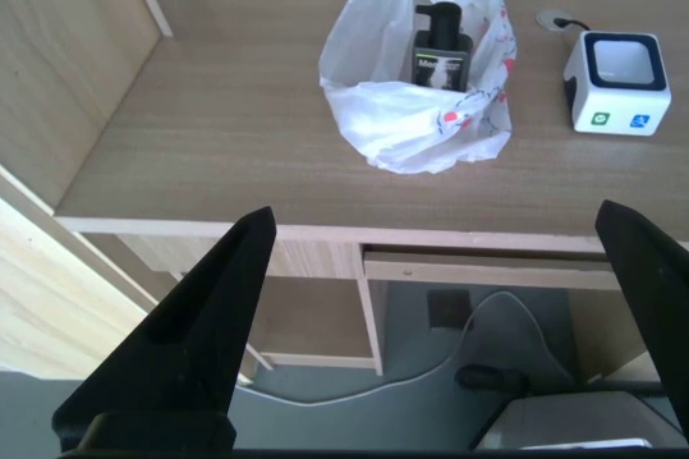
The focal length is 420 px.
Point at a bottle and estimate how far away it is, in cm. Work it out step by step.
Pixel: (441, 50)
Edges: (414, 44), (471, 48)
Size in the image = sqrt((471 - 414)^2 + (48 - 44)^2) = 57 px
Real size ≈ 5.9 cm
Distance = focal length * real size / size in the image = 420 * 5.9 / 57 = 43.5 cm
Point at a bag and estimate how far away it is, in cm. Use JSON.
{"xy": [416, 127], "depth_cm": 43.0}
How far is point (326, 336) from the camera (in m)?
1.01
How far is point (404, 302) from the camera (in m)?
1.16
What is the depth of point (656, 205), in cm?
45.9
